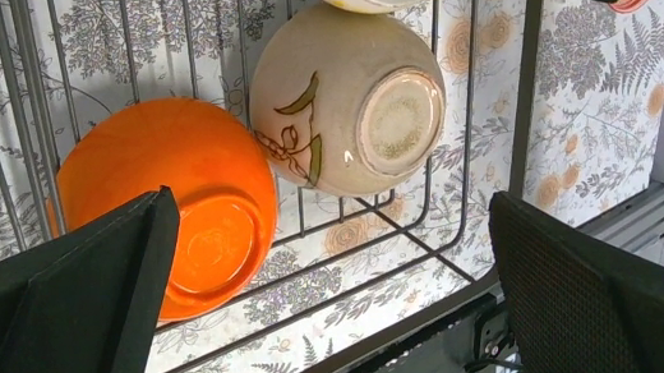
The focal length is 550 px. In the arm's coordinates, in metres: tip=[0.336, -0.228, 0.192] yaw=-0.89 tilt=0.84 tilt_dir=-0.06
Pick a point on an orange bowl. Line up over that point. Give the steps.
Orange bowl: pixel (174, 143)
Where the gripper would land: (126, 82)
Offset right in the image ≈ 0.001 m
Offset up in the image ≈ -0.018 m
Image right, in the arm's axes = (cos(yaw), sin(yaw)) = (cos(-0.89), sin(-0.89)) = (0.629, -0.777)
Image up, in the arm's axes = (-sin(yaw), cos(yaw)) = (0.777, 0.629)
Move = offset right × image right + offset up × image up = 0.001 × (0.629, -0.777) + (-0.018) × (0.777, 0.629) = (-0.013, -0.012) m
Goal = tip + move = (0.336, -0.228) + (-0.013, -0.012) = (0.323, -0.240) m
Length of the move = √((-0.013)² + (-0.012)²) = 0.018 m
Lined up to begin with (within 0.02 m)? 0.018 < 0.02, so yes
